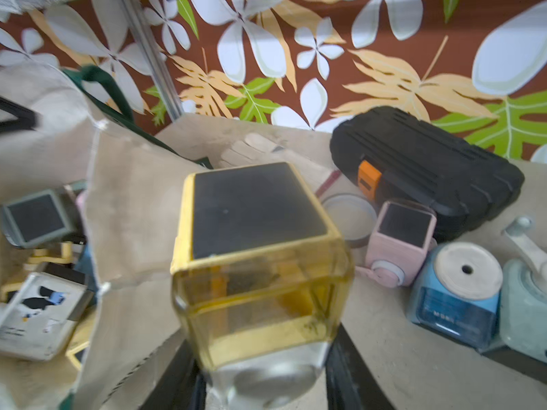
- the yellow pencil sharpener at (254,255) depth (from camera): 54 millimetres
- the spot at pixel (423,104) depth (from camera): 428 millimetres
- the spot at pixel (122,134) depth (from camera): 170 millimetres
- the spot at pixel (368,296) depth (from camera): 291 millimetres
